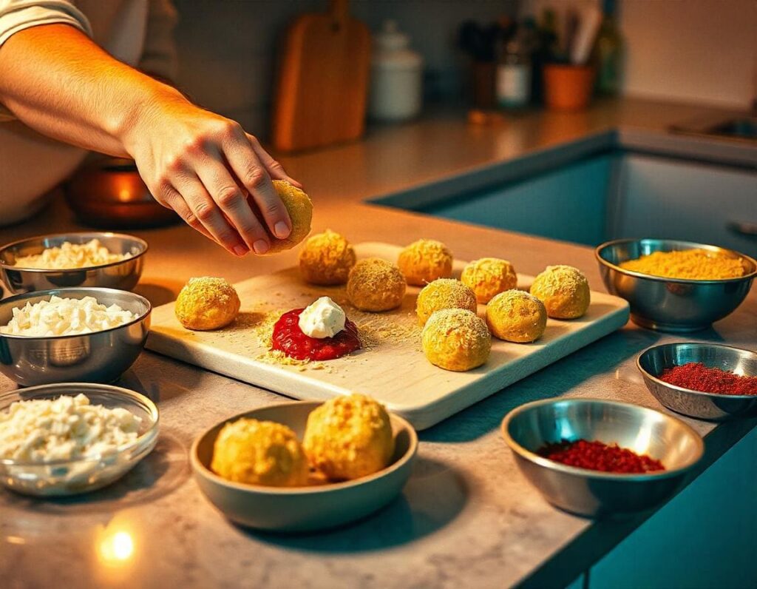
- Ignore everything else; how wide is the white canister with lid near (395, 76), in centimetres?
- Somewhere near 8.0 centimetres.
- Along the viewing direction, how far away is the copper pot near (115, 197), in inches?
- Roughly 61.7 inches from the viewpoint.
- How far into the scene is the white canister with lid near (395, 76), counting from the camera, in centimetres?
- Depth: 226.7 centimetres.
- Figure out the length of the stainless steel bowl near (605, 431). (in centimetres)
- 13.9 centimetres or so.
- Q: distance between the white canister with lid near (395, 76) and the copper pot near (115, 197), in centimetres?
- They're about 80.0 centimetres apart.
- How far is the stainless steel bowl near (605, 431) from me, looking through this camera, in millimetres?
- The stainless steel bowl near (605, 431) sits about 1093 millimetres away.
